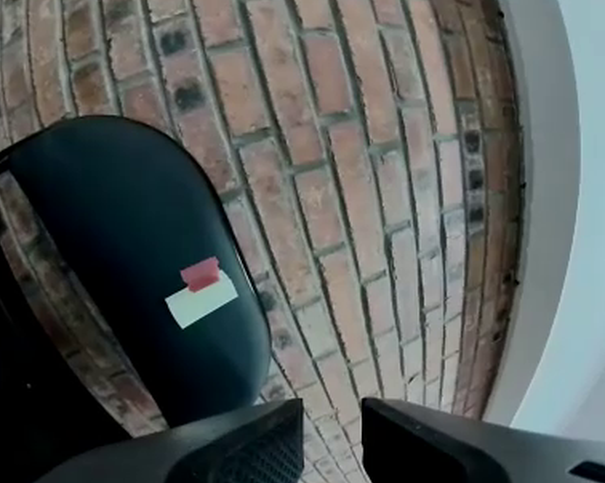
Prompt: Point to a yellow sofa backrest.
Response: Not in the image.

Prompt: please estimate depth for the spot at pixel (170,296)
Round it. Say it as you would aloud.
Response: Twenty-five centimetres.

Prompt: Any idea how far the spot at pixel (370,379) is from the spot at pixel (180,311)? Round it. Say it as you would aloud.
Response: Thirty-eight centimetres.

